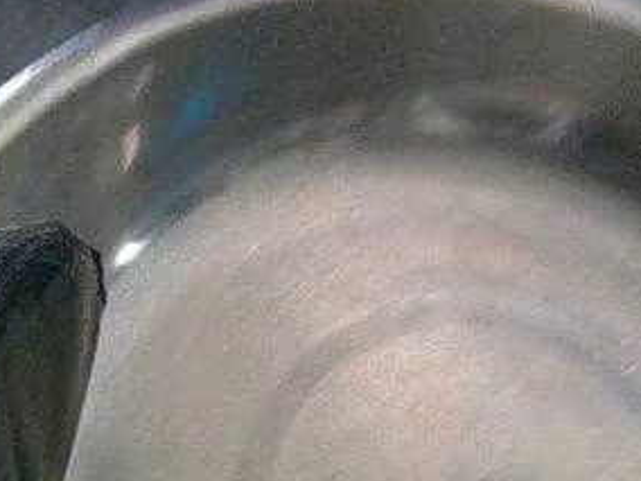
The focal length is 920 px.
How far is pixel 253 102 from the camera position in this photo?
13.6cm

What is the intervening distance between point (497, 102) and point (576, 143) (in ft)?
0.047

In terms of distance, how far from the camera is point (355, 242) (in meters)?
0.139

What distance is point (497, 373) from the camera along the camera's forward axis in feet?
0.437

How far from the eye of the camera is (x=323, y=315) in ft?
0.438

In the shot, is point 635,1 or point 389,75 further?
point 635,1

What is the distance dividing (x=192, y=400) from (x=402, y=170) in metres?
0.048

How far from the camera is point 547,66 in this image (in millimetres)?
142

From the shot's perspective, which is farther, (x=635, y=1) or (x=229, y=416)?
(x=635, y=1)

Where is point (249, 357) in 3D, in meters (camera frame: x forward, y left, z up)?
(0.129, 0.010, -0.016)

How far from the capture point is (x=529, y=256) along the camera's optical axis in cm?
14.1

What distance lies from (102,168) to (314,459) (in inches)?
1.93

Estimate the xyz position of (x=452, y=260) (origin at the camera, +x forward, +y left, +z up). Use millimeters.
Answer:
(140, -20, -3)

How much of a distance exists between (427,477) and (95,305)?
52 mm

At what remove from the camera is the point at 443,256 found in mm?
140

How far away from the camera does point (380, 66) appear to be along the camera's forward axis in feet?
0.456

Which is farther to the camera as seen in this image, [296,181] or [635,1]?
[635,1]

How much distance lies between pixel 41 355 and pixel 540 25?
0.307 ft

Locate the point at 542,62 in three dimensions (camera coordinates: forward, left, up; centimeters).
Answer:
(14.2, -3.5, 2.8)

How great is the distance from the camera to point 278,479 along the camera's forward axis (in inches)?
4.76
